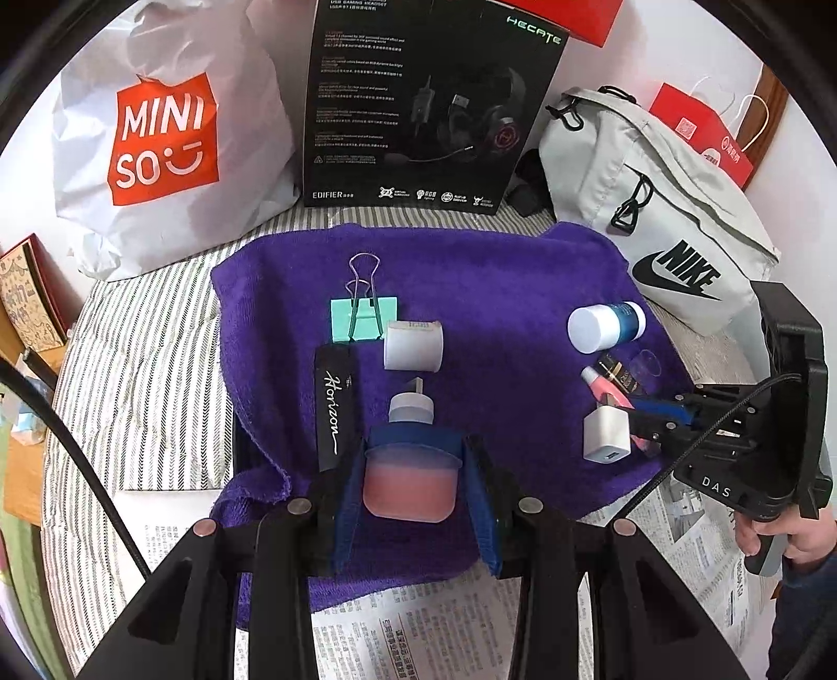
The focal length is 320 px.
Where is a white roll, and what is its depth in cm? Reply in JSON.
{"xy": [414, 347], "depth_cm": 17.6}
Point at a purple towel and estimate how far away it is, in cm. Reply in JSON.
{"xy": [497, 293], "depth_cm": 24.7}
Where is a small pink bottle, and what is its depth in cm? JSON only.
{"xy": [409, 484], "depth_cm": 10.5}
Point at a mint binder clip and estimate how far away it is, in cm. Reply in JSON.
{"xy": [364, 314], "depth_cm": 19.4}
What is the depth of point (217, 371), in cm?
17.7
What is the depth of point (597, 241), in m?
0.268
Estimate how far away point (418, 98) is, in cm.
19.9
